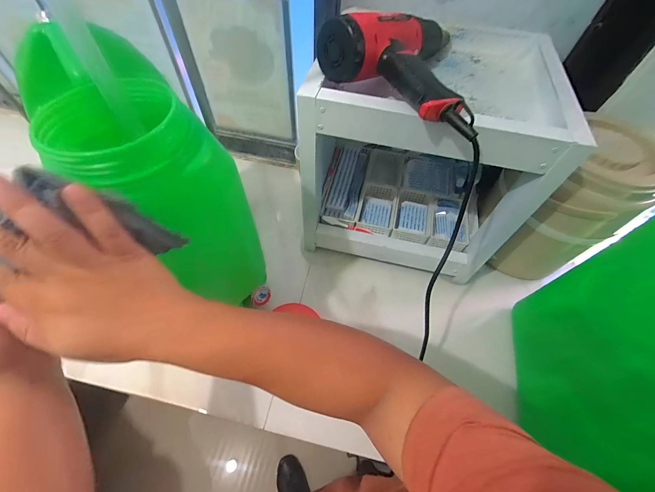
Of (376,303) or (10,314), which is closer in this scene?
(10,314)

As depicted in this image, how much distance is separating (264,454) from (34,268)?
146.5 centimetres

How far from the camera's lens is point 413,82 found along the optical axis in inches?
13.23

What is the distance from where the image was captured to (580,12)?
480 millimetres

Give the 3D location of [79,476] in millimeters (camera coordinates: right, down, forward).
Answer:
(-215, 199, 256)

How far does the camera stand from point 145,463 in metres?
1.144

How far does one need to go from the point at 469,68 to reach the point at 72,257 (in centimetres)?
57.5

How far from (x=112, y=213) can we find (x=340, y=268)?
45.5cm

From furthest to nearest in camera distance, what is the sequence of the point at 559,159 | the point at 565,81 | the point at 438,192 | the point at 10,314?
the point at 438,192 > the point at 565,81 > the point at 559,159 > the point at 10,314

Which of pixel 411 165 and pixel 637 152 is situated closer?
pixel 637 152

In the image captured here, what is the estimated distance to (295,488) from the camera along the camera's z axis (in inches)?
43.57

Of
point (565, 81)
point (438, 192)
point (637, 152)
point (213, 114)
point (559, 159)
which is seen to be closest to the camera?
point (559, 159)

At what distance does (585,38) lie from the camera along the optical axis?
497mm

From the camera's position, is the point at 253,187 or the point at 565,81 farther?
the point at 253,187

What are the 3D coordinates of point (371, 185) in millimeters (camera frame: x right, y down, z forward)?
(100, -139, 671)

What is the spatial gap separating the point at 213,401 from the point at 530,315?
568 millimetres

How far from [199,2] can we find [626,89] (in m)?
0.761

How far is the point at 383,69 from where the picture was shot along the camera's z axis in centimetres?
36.7

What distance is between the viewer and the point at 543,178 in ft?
1.259

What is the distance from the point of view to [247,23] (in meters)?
0.563

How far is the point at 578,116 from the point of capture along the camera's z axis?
365 millimetres

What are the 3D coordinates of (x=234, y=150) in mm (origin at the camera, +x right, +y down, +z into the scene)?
(-259, -266, 824)

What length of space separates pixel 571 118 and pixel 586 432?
40.6 centimetres
